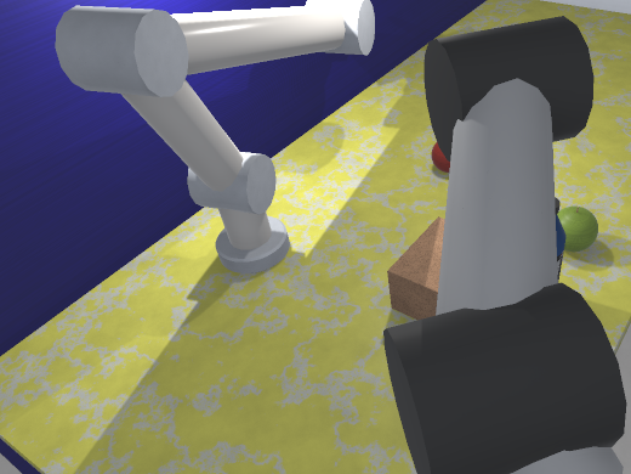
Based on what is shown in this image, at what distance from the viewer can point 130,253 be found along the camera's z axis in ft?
3.669

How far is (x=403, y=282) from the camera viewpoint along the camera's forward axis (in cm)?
86.3

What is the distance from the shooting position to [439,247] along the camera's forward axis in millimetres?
892

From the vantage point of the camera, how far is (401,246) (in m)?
1.035

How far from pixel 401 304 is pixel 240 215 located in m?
0.303

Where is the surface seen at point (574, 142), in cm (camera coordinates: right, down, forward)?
(55.3, -20.3, 119.3)

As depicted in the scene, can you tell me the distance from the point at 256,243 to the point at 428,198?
1.127 feet

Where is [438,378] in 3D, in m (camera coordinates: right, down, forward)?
(0.057, 0.065, 0.262)

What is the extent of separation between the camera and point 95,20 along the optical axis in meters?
0.704

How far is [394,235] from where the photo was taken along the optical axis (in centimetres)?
106.0

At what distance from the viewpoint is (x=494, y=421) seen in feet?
0.840

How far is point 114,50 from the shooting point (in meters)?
0.688

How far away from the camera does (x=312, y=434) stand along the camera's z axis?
78.1 centimetres

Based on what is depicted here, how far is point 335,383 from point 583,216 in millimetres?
482

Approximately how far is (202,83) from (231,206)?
284 millimetres

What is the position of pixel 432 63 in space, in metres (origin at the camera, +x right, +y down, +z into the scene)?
(0.089, -0.131, 0.438)
